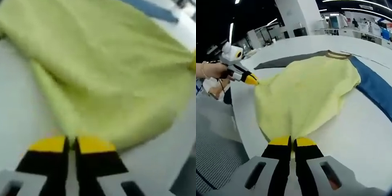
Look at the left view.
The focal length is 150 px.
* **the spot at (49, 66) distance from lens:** 16.5 centimetres
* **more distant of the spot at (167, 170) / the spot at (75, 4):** The spot at (75, 4)
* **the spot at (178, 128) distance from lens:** 23.5 centimetres
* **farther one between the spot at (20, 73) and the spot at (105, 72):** The spot at (105, 72)
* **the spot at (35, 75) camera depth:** 16.7 centimetres
